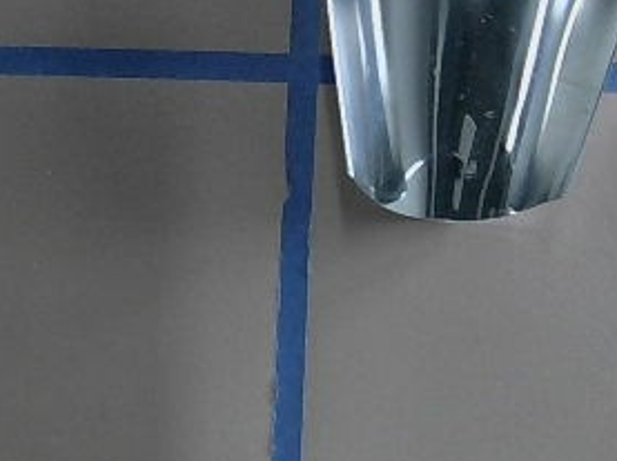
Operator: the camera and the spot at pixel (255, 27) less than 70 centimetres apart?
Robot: yes
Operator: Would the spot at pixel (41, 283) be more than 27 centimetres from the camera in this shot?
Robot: yes
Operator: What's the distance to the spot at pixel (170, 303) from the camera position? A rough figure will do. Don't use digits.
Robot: thirty-five centimetres
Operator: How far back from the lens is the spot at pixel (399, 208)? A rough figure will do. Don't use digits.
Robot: thirty-four centimetres
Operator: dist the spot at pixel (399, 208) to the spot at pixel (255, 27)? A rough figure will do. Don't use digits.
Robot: eight centimetres
